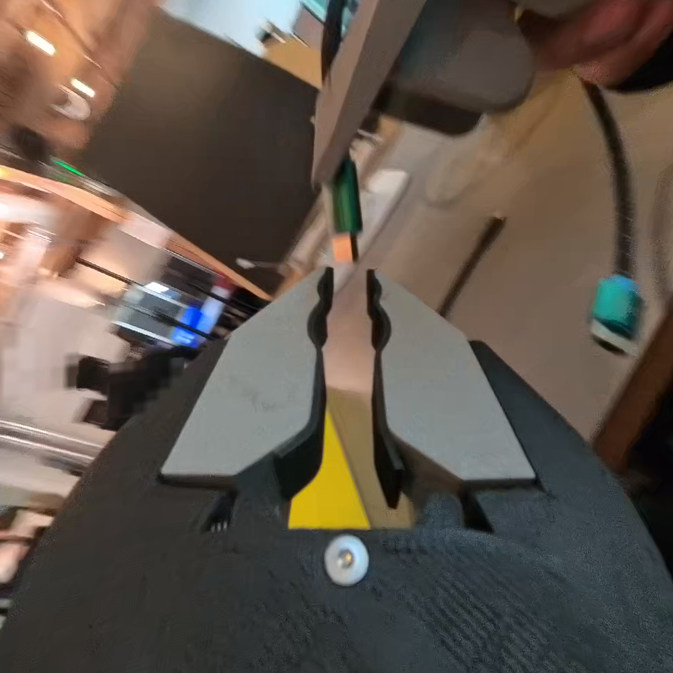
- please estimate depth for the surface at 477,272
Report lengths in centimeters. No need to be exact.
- 31 cm
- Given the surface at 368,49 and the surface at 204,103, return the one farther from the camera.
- the surface at 204,103
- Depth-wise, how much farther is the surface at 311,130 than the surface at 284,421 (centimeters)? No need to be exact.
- 42 cm
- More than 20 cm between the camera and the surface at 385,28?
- no
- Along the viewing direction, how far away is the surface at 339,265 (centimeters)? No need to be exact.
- 63 cm
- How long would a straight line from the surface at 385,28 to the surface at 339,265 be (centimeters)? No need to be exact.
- 54 cm
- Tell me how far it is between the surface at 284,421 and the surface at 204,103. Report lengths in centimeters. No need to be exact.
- 62 cm
